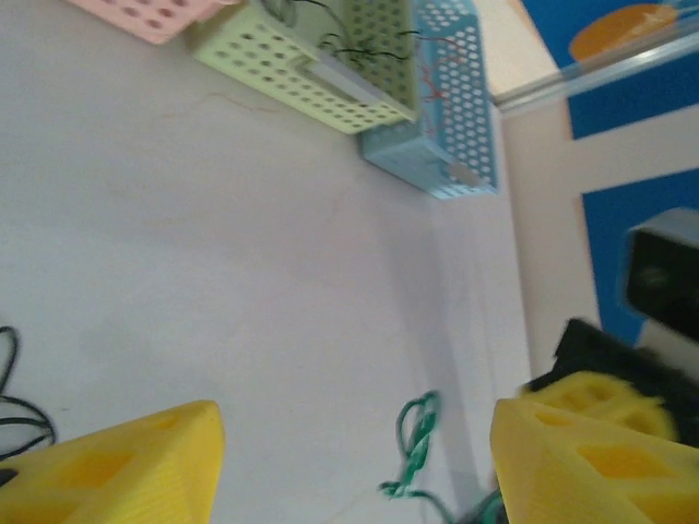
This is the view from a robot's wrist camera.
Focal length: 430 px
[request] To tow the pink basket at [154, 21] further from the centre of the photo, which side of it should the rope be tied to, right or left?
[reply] Left.
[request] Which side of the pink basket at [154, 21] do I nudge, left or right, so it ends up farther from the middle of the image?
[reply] Right.
